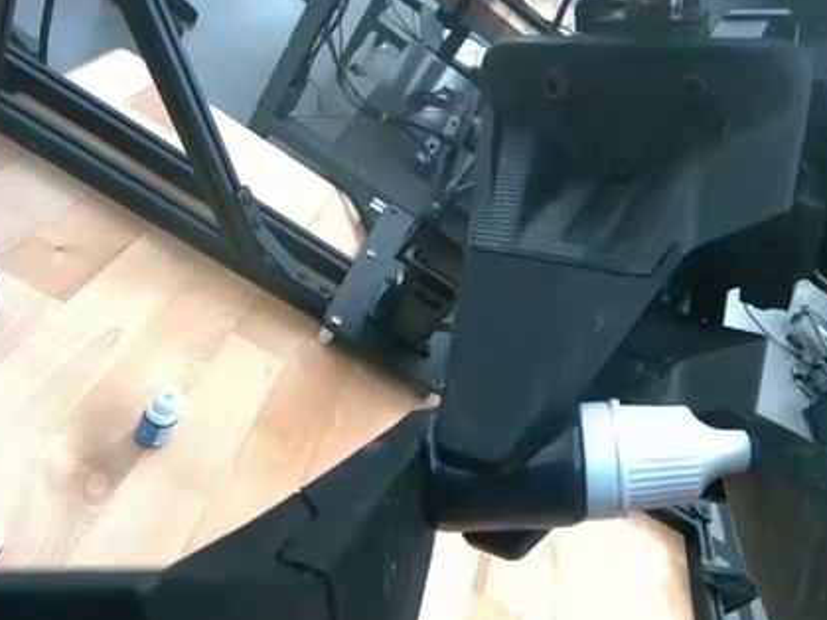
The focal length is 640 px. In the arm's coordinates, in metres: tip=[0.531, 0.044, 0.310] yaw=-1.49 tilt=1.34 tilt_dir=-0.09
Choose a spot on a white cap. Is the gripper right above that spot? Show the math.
White cap: at (662, 459)
Going straight down, the gripper lands: below the picture
Gap right in the picture ≈ 0.002 m
Gap up in the picture ≈ -0.013 m, after correcting for the viewing angle (in raw pixels, the point is above the landing spot)
Picture right, in the arm's axes = (cos(yaw), sin(yaw)) = (cos(-1.49), sin(-1.49)) = (0.081, -0.997)
Picture up, in the arm's axes = (-sin(yaw), cos(yaw)) = (0.997, 0.081)
Move = gap right * picture right + gap up * picture up = 0.002 * (0.081, -0.997) + (-0.013) * (0.997, 0.081) = (-0.013, -0.003) m
Goal = tip + move = (0.531, 0.044) + (-0.013, -0.003) = (0.518, 0.041) m
Length of the move = sqrt((-0.013)^2 + (-0.003)^2) = 0.013 m
Lined up (within 0.02 m)? 0.013 < 0.02, so yes
